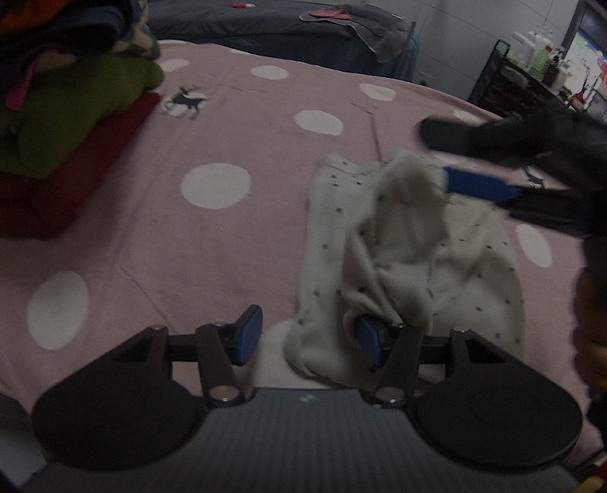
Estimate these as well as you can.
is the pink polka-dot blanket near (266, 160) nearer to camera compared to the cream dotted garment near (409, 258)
no
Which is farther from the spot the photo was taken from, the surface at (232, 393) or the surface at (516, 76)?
the surface at (516, 76)
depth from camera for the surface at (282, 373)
about 170 mm
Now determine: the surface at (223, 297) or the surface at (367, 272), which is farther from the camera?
the surface at (223, 297)
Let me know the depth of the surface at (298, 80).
about 445 mm
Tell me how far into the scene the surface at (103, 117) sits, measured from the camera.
about 210 mm
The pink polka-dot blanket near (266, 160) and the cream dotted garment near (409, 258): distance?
about 210 mm
